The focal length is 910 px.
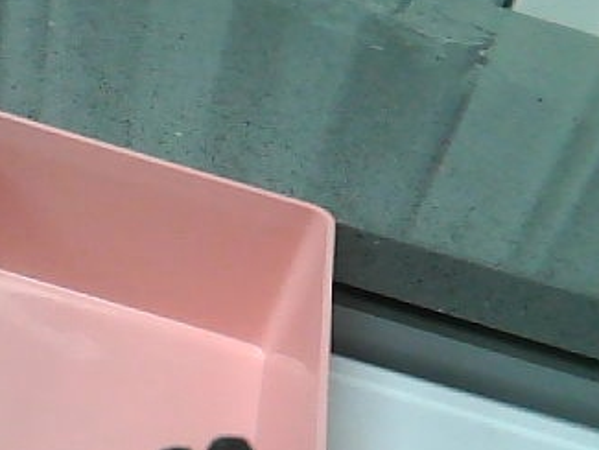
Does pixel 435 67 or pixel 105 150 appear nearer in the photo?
pixel 105 150

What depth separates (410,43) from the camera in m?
0.890

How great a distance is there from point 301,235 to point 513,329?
144mm

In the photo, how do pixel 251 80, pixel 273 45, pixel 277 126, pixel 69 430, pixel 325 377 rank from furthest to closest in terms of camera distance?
1. pixel 273 45
2. pixel 251 80
3. pixel 277 126
4. pixel 69 430
5. pixel 325 377

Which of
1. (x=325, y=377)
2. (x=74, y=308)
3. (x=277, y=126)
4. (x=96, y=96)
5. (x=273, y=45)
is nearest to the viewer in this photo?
(x=325, y=377)

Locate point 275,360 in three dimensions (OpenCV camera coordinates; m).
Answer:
(-0.013, 0.077, 0.511)

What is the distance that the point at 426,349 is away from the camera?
58.0 cm

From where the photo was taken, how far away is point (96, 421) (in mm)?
455

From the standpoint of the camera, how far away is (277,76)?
2.320 ft

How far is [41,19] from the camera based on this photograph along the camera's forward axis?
2.157 feet

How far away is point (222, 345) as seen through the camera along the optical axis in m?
0.546

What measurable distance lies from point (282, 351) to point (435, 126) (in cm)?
28.8

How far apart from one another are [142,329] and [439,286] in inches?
6.97

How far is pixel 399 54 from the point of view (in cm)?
84.9

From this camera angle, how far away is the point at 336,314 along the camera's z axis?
0.570 metres

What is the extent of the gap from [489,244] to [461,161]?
0.390 feet

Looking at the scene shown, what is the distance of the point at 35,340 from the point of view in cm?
49.4

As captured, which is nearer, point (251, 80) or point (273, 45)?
point (251, 80)

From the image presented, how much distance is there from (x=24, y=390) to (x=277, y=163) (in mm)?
212

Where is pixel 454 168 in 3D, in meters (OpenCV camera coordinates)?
(0.107, -0.039, 0.653)

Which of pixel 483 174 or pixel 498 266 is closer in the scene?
pixel 498 266

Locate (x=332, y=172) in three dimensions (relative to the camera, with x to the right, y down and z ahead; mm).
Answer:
(21, -33, 583)

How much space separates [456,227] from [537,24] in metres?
0.615
